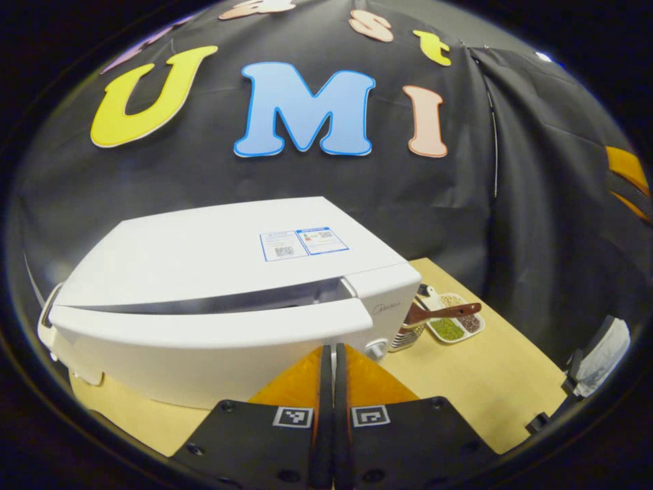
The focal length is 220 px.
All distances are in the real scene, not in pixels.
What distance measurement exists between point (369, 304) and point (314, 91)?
1.797 ft

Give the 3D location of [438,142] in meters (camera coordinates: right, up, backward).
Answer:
(0.371, 0.392, -0.583)

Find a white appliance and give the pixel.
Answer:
[50,327]

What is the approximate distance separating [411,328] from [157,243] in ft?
1.382

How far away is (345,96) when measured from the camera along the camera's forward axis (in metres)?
0.440

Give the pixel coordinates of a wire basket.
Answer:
(403, 335)

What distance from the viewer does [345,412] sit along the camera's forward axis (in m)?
0.062

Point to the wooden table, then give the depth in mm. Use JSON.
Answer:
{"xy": [475, 388], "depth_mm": 257}

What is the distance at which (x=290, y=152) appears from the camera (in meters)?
0.476

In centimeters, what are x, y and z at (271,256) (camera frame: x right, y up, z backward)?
(-5.5, -1.3, -21.1)

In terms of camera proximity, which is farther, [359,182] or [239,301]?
[359,182]

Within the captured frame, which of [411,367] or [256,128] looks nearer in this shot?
[411,367]

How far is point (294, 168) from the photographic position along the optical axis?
1.633ft

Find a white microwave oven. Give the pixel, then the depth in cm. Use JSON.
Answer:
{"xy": [218, 252], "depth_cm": 21.2}

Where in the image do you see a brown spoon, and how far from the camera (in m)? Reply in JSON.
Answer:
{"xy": [442, 313], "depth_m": 0.290}

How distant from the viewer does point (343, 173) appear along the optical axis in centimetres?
54.5

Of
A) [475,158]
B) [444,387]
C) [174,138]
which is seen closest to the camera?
[444,387]

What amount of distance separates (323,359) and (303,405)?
4.6 cm

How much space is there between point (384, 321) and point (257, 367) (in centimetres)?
13.7

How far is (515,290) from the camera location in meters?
0.607

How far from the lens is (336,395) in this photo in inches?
3.03

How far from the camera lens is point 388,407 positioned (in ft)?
0.195
